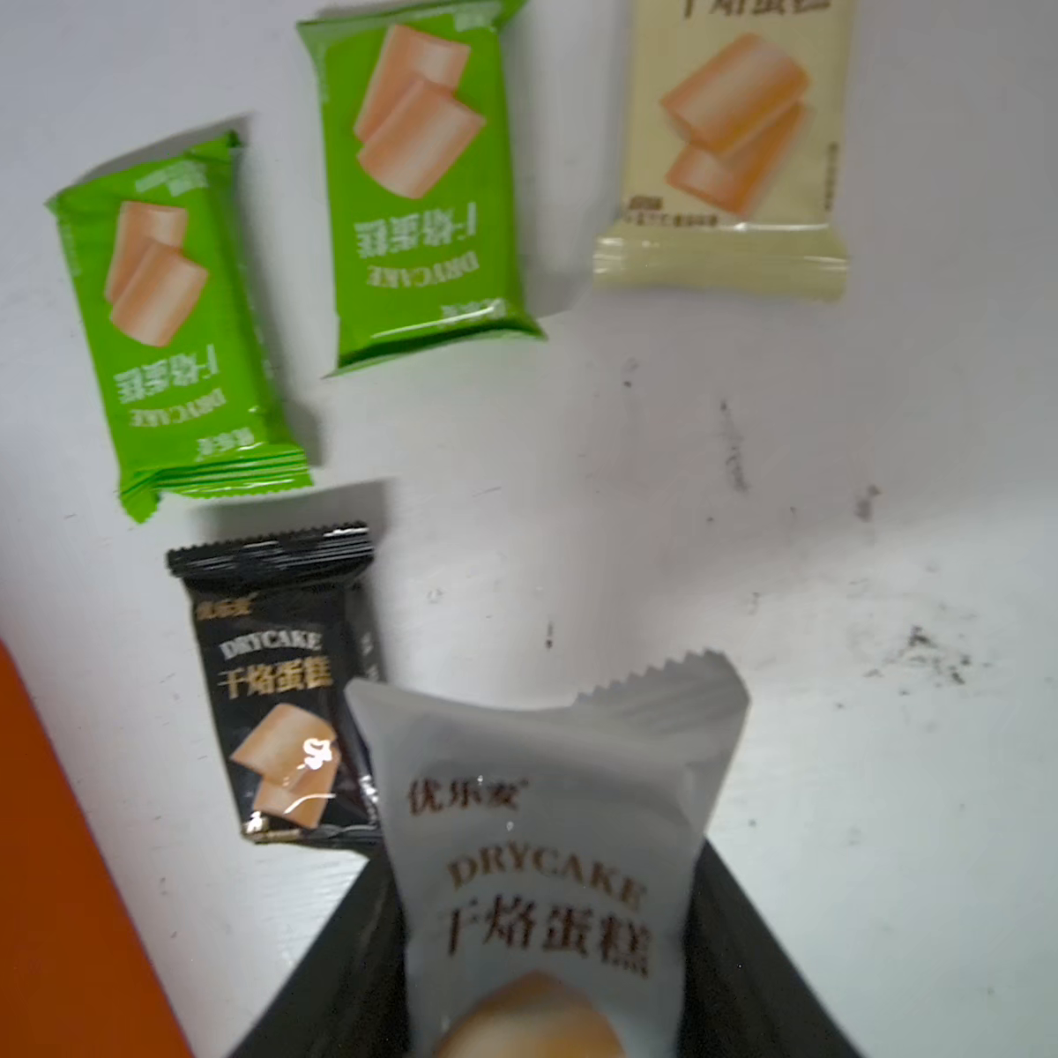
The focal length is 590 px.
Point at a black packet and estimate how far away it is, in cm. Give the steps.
Location: (285, 687)
Endpoints: (270, 533), (279, 842)
Span in the image = √((279 - 270)² + (842 - 533)²) = 309 px
True span ≈ 7.8 cm
Depth = focal length · true span / span in the image = 590 · 7.8 / 309 = 14.9 cm
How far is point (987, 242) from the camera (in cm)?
13.2
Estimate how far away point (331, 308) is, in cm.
15.3
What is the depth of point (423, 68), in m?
0.130
